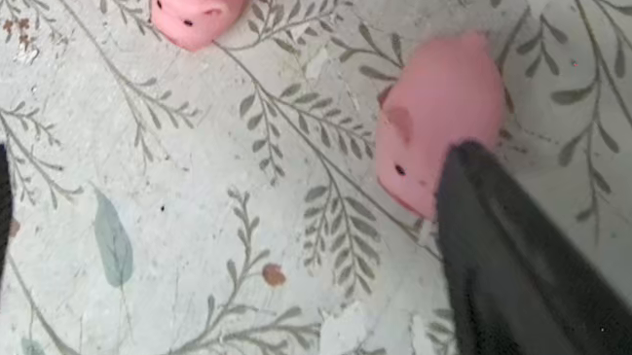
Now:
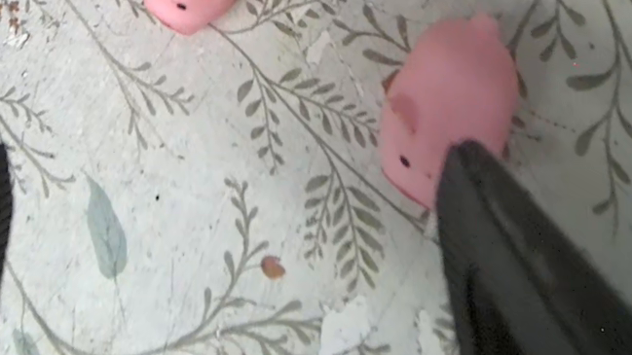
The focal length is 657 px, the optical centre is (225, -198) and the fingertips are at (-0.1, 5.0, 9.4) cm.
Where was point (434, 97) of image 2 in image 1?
[429, 107]
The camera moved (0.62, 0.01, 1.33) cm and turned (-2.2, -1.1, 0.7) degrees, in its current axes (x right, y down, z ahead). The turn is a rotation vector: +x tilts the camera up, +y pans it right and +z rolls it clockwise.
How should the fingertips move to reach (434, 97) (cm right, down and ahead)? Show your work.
Same point in image 1: (429, 107)
Lens distortion: small, but non-square pixels can throw off triangulation
Depth ≈ 17.2 cm
Right of the camera ≈ 5.5 cm
Down from the camera ≈ 7.3 cm
Offset = (right, down, depth) − fingertips = (5.5, 7.3, 17.2) − (-0.1, 5.0, 9.4) = (5.6, 2.3, 7.8) cm
Between the fingers? no
